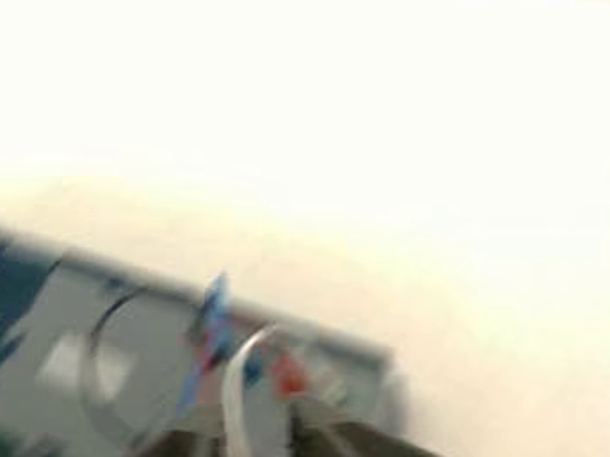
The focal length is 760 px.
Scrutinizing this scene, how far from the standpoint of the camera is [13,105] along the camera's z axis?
637mm

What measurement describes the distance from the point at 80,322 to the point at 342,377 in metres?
0.150

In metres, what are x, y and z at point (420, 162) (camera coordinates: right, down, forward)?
(0.078, -0.045, 0.540)

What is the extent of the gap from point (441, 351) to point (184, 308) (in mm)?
162

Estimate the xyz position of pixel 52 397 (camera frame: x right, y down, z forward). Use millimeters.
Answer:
(-136, 91, 389)

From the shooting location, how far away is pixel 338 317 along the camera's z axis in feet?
1.597

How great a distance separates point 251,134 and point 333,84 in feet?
0.239

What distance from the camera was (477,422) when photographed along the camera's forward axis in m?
0.439

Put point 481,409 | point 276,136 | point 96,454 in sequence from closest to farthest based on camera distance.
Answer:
point 96,454 < point 481,409 < point 276,136

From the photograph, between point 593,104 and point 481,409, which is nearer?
point 481,409

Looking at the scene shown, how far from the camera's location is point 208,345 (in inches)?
15.31

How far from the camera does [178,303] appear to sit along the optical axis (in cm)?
40.8

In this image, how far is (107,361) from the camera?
1.299 feet

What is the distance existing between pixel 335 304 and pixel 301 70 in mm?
206

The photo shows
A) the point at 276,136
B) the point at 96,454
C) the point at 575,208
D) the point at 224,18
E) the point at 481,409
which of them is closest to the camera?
the point at 96,454

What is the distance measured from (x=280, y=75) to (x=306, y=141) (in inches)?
2.79

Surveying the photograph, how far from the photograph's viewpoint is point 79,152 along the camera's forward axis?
59.7 centimetres

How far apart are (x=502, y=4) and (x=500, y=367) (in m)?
0.293

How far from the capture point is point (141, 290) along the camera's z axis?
416 mm

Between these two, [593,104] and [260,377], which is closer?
[260,377]

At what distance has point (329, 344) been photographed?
1.258 ft

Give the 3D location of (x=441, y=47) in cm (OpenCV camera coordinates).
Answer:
(10.0, -13.4, 59.2)
